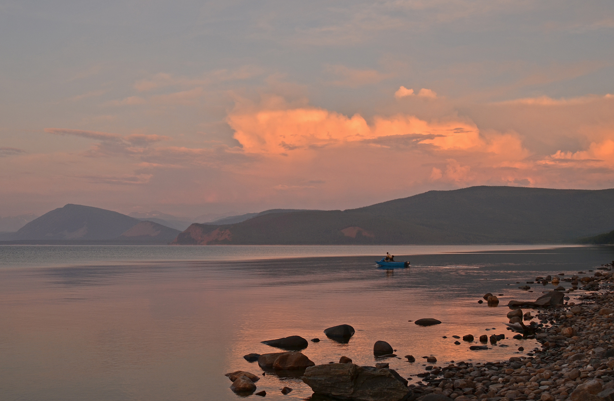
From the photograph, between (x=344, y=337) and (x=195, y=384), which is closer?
(x=195, y=384)

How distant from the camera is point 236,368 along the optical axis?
22.3 m

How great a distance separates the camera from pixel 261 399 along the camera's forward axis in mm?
17977

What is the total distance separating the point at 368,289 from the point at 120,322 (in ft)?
98.3

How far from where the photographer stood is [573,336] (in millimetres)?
26276

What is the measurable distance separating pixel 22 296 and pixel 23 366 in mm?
31186

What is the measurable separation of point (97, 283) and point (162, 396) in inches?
2036

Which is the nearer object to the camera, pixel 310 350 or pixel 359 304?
pixel 310 350

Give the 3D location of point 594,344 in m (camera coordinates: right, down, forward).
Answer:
(12.51, 6.29, 23.01)

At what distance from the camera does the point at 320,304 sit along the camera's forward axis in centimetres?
4367

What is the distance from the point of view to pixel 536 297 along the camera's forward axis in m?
46.8

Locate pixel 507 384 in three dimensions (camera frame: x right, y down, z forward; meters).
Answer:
(6.86, 6.31, 18.06)

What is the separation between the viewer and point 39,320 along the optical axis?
34.8 m

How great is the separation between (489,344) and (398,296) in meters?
23.8

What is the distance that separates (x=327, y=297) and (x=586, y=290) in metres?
25.7

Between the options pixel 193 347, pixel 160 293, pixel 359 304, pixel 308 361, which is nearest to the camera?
pixel 308 361

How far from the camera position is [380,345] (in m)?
24.9

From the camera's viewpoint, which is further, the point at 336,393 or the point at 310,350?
the point at 310,350

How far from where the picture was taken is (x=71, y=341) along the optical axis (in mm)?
27900

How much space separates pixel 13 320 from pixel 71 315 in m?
3.81

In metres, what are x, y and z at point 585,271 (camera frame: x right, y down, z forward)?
(41.45, 10.61, 78.69)

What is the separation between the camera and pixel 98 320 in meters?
35.1

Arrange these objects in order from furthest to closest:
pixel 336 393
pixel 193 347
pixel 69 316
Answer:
pixel 69 316
pixel 193 347
pixel 336 393
